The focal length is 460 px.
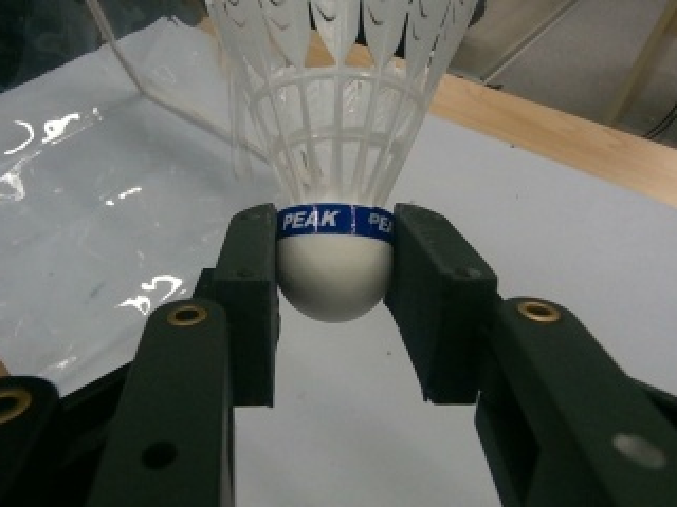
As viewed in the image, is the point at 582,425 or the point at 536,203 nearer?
the point at 582,425

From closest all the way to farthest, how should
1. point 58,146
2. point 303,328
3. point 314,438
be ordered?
point 314,438 → point 303,328 → point 58,146

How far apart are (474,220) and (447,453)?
0.494 feet

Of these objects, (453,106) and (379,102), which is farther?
(453,106)

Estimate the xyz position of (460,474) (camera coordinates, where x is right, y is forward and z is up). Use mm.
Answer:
(53, 208, -98)

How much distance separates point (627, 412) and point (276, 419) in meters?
0.186

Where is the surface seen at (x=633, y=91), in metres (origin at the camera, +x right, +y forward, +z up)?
(0.862, 1.414, 0.476)

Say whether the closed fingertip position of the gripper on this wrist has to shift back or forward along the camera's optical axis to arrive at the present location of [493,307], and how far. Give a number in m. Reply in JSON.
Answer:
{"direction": "back", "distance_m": 0.033}

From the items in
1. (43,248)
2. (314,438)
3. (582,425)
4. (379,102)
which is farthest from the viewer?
(43,248)

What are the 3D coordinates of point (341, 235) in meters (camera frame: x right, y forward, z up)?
(0.000, 0.098, 0.004)

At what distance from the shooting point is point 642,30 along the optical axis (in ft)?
6.555

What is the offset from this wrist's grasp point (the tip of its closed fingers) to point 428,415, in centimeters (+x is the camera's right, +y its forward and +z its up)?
(4.3, 11.1, -7.1)

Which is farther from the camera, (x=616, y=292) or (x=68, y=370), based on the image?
(x=616, y=292)

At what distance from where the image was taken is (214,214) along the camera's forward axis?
30.3 cm

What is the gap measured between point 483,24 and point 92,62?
1.997 meters

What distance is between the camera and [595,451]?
5.1cm

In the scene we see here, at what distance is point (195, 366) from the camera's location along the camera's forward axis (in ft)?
0.200

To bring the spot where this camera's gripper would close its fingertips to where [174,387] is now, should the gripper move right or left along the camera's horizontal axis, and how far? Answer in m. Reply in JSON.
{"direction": "left", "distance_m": 0.021}

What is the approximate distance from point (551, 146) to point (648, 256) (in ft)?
0.443

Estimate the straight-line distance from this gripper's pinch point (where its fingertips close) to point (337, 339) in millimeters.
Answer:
141

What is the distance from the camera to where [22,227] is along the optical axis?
29.8 centimetres

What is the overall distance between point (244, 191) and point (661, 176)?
1.030ft

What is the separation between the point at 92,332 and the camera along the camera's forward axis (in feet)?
0.806

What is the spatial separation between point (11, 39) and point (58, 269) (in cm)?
23.7

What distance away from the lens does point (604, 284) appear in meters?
0.276

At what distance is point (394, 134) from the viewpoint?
0.347 feet

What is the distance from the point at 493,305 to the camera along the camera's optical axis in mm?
80
